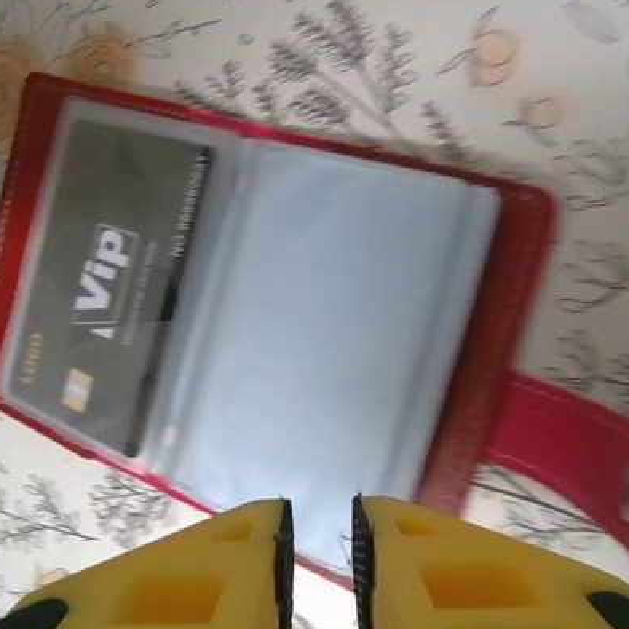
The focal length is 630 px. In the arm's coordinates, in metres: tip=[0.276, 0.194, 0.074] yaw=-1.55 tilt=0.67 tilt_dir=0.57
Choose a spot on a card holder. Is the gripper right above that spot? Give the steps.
Card holder: at (447, 407)
Where the gripper would land: (405, 471)
Gap right in the image ≈ 0.009 m
Gap up in the image ≈ 0.013 m
Image right, in the arm's axes = (cos(yaw), sin(yaw)) = (cos(-1.55), sin(-1.55)) = (0.021, -1.000)
Image up, in the arm's axes = (-sin(yaw), cos(yaw)) = (1.000, 0.021)
Move = gap right × image right + gap up × image up = 0.009 × (0.021, -1.000) + 0.013 × (1.000, 0.021) = (0.013, -0.009) m
Target = tip + move = (0.276, 0.194) + (0.013, -0.009) = (0.289, 0.185) m
Length of the move = √(0.013² + (-0.009)²) = 0.016 m
Lined up (within 0.02 m)? 0.016 < 0.02, so yes
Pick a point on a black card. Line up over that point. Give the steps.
Black card: at (104, 269)
Where the gripper would land: (405, 471)
Gap right in the image ≈ -0.084 m
Gap up in the image ≈ 0.051 m
Image right, in the arm's axes = (cos(yaw), sin(yaw)) = (cos(-1.55), sin(-1.55)) = (0.021, -1.000)
Image up, in the arm's axes = (-sin(yaw), cos(yaw)) = (1.000, 0.021)
Move = gap right × image right + gap up × image up = -0.084 × (0.021, -1.000) + 0.051 × (1.000, 0.021) = (0.049, 0.085) m
Target = tip + move = (0.276, 0.194) + (0.049, 0.085) = (0.325, 0.279) m
Length of the move = √(0.049² + 0.085²) = 0.098 m
Lined up before the move (within 0.02 m)? 0.098 ≥ 0.02, so no
